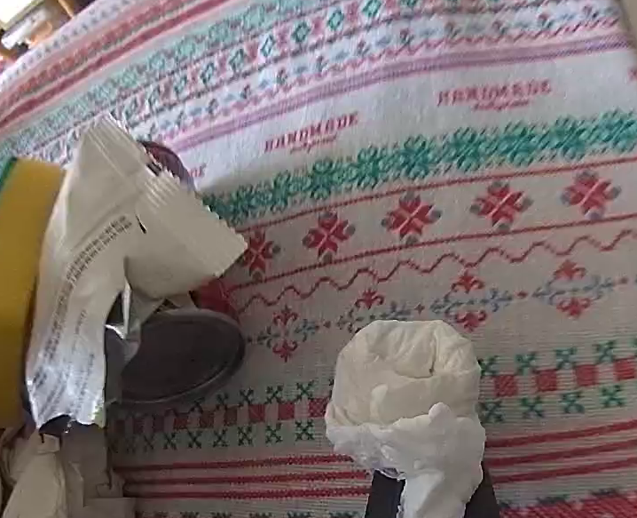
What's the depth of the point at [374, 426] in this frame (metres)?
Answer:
Looks like 0.110 metres.
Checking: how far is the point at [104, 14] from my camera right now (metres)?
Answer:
Around 0.380 metres.
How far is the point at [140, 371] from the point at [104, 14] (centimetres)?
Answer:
It's about 33.7 centimetres.
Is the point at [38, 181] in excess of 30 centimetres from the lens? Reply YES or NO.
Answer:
NO
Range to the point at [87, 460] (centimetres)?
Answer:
I'd estimate 16.1 centimetres.
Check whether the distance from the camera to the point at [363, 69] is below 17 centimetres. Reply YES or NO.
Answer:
NO
